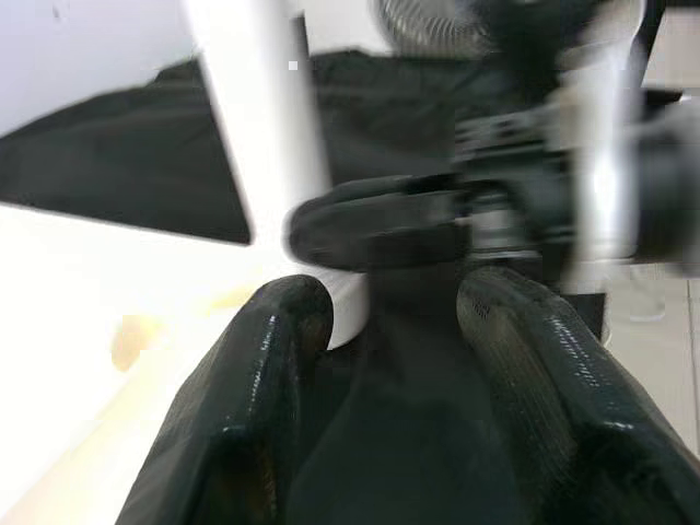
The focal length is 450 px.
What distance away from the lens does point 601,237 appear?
0.12 meters

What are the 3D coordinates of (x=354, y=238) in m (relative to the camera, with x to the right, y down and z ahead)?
(0.000, -0.008, 0.149)

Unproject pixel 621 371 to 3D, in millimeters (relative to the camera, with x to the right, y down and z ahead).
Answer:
(37, 15, 63)

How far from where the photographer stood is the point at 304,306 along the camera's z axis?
0.08 m

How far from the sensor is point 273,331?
7.1 centimetres

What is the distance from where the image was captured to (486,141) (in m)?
0.14

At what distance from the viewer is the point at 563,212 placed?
0.13 m

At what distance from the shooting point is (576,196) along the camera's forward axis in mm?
125

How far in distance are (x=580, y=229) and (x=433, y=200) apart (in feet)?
0.14

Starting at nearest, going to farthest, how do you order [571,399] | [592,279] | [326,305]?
[571,399] → [326,305] → [592,279]

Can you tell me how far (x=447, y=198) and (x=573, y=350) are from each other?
82 millimetres

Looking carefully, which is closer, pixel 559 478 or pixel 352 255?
pixel 559 478

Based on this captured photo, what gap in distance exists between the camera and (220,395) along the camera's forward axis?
0.06m

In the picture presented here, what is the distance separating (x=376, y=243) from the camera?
146 millimetres

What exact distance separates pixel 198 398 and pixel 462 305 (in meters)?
0.06

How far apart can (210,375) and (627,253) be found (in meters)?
0.12

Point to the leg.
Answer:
(264, 131)

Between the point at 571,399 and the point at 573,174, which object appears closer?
the point at 571,399
